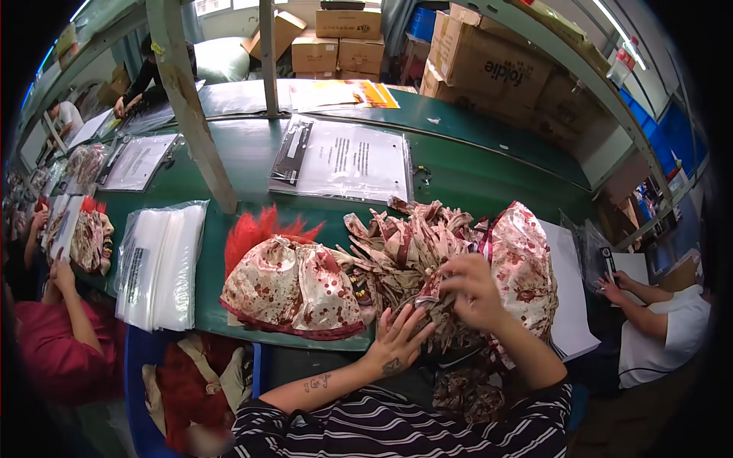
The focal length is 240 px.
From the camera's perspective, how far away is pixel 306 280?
16.91 inches

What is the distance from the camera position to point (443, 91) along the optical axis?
0.987m

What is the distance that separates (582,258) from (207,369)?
149.6 centimetres

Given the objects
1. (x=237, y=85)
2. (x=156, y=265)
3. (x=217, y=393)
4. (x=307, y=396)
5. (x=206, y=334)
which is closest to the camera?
(x=307, y=396)

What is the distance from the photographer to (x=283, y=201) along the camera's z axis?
62.9 cm

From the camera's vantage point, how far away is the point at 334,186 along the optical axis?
63.5cm

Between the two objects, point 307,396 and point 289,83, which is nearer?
point 307,396

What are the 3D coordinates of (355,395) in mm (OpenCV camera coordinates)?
(-12, 353, 428)

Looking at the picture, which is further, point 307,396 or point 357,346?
point 357,346

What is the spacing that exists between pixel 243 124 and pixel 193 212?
0.472 m

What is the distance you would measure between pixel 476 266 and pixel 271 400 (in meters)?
0.444

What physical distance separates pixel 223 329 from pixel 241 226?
0.237 meters

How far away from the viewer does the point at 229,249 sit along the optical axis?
427 mm

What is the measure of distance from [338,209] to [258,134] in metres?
0.508

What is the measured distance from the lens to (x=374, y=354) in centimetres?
40.9

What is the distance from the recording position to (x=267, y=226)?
480 mm

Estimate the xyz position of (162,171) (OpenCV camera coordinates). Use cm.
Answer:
(-70.3, -22.4, 58.9)

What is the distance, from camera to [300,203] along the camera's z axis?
614 millimetres

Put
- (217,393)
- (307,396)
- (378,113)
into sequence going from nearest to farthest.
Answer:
1. (307,396)
2. (217,393)
3. (378,113)

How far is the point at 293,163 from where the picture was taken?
62.2cm

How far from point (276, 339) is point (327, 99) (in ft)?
2.827

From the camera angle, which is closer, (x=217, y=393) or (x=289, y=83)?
(x=217, y=393)

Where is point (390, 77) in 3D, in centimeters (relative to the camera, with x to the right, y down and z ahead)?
(32.8, -170.0, 211.5)
